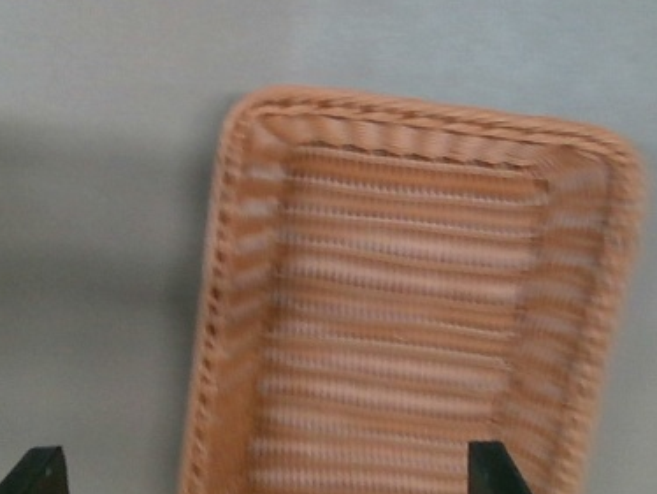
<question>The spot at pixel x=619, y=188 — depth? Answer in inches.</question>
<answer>16in, roughly.</answer>
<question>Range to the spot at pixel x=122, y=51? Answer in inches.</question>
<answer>Its depth is about 17in.</answer>
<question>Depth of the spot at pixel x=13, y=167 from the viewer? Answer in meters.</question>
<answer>0.45m from the camera.</answer>
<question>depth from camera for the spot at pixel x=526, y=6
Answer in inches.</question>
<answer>Maybe 17in.</answer>
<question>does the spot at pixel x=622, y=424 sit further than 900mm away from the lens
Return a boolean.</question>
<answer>False</answer>
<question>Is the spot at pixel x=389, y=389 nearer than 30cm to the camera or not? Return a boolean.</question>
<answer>False</answer>
